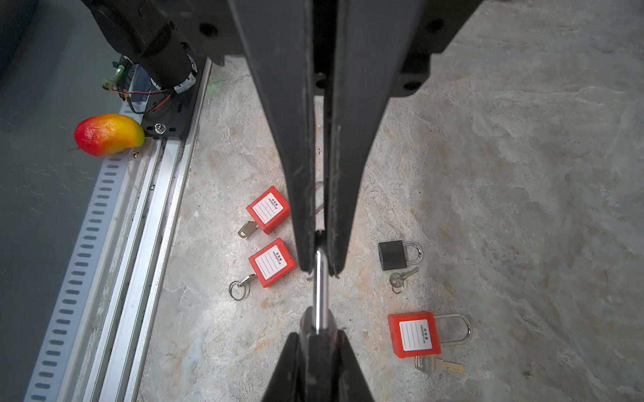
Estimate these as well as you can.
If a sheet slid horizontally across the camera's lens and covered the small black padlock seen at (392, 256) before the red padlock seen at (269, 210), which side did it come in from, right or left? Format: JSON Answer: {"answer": "right"}
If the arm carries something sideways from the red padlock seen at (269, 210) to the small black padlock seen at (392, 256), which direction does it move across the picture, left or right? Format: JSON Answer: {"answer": "right"}
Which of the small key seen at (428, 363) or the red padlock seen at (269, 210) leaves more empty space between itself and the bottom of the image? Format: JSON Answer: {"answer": "the red padlock"}
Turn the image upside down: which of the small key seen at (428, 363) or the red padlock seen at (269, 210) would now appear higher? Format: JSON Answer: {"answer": "the small key"}
